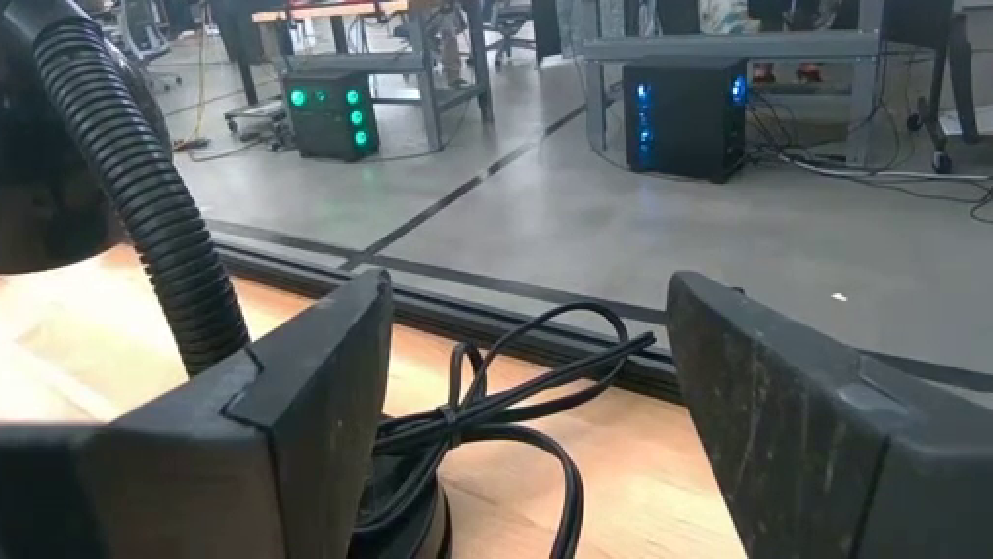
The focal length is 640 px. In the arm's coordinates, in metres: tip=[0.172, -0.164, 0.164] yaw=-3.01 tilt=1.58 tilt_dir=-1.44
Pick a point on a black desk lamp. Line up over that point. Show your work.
Black desk lamp: pixel (22, 110)
Where the gripper would land: below the image
Gap right in the image ≈ -0.171 m
Gap up in the image ≈ 0.131 m
Image right, in the arm's axes = (cos(yaw), sin(yaw)) = (cos(-3.01), sin(-3.01)) = (-0.991, -0.131)
Image up, in the arm's axes = (-sin(yaw), cos(yaw)) = (0.131, -0.991)
Move = gap right × image right + gap up × image up = -0.171 × (-0.991, -0.131) + 0.131 × (0.131, -0.991) = (0.187, -0.107) m
Target = tip + move = (0.172, -0.164) + (0.187, -0.107) = (0.359, -0.271) m
Length of the move = √(0.187² + (-0.107)²) = 0.215 m
Lined up to begin with (within 0.02 m)? 0.215 ≥ 0.02, so no
